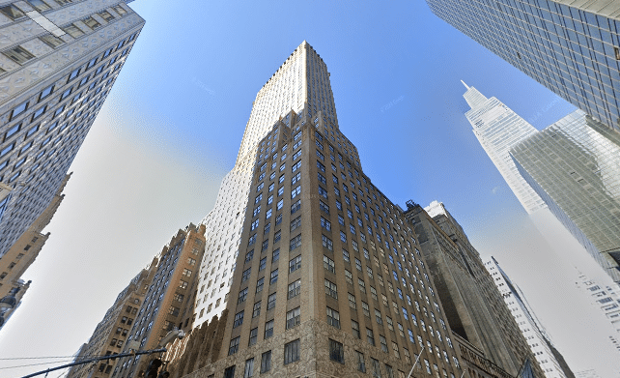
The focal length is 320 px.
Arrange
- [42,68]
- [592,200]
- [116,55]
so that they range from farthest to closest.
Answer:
[592,200] → [116,55] → [42,68]

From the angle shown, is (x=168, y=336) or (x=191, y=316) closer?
(x=168, y=336)

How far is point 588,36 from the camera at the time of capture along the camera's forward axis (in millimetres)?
41262

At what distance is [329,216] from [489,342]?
54073 mm

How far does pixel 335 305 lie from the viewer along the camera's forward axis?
104ft

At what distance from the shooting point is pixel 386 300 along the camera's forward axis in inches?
1602

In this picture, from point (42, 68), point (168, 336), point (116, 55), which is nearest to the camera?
point (42, 68)

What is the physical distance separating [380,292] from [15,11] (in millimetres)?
48696

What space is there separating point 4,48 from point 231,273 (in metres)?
37.5

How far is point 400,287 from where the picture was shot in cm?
4655

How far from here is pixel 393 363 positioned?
32.9m

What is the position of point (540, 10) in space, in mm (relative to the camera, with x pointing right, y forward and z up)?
(31828, 47507, 24662)

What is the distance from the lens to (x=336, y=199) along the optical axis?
47.6 metres

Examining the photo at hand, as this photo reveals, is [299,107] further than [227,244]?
Yes

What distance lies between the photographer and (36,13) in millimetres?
31656

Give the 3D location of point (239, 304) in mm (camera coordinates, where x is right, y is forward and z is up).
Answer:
(-8566, 37233, -13807)

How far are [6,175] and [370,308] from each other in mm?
45180

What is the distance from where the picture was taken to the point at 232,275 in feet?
163

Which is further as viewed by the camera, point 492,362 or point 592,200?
point 592,200

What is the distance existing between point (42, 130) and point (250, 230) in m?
29.5

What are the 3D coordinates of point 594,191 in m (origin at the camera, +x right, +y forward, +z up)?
(61.34, 72.75, -0.89)

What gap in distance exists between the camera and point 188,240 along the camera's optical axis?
244 ft

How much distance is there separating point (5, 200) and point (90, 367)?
213 ft
